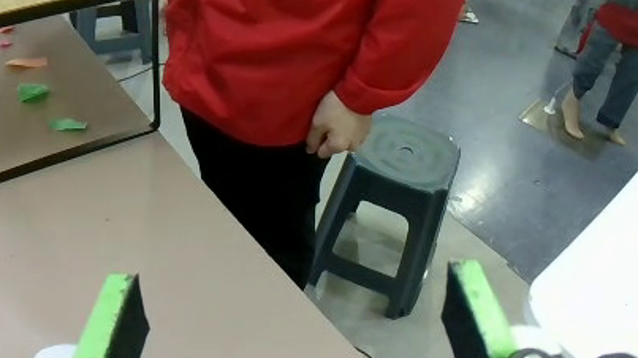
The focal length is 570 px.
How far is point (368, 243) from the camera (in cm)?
156.2
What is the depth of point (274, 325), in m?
0.400
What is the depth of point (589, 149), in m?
2.144
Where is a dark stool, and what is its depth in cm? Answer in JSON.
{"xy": [390, 200], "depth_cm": 126.8}
